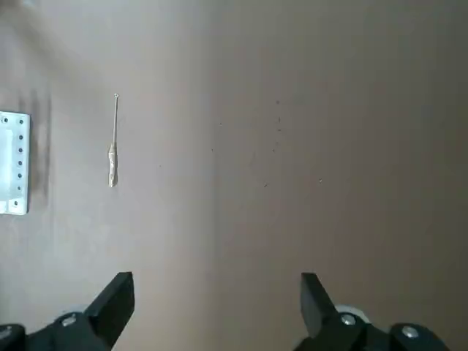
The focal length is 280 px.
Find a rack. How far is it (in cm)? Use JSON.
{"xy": [13, 164], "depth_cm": 60.0}
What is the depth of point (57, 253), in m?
0.630
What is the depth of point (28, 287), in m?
0.641
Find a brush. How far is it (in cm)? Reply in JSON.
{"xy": [113, 150], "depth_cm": 59.8}
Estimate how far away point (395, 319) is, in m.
0.597
